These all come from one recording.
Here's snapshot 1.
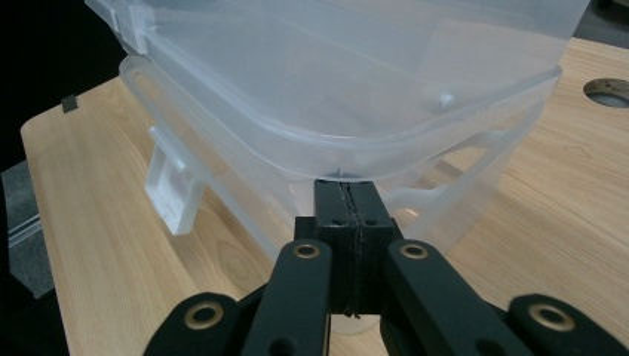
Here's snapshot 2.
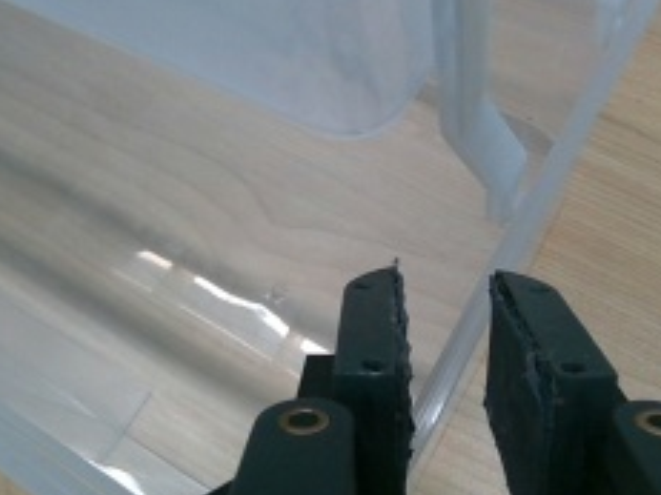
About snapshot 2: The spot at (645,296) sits 20.2 cm from the camera.
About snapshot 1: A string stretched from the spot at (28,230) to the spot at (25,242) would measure 5.4 cm.
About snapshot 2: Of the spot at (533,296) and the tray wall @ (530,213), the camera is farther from the tray wall @ (530,213).
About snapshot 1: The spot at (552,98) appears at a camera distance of 32.5 cm.
